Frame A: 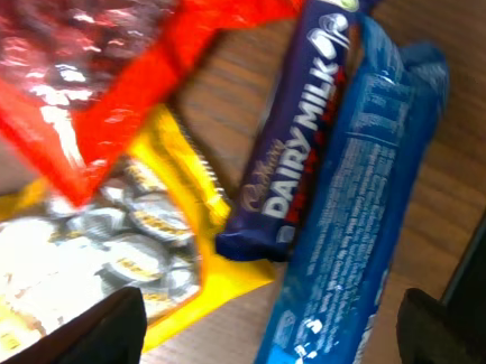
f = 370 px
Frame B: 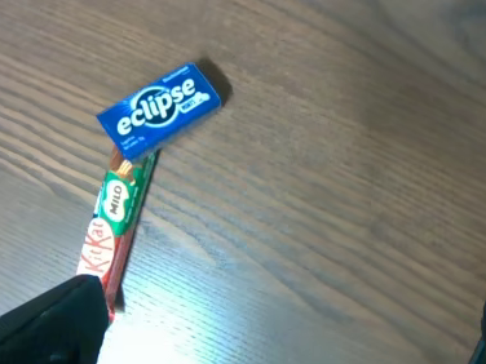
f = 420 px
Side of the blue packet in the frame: left.
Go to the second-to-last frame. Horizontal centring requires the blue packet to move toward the left.
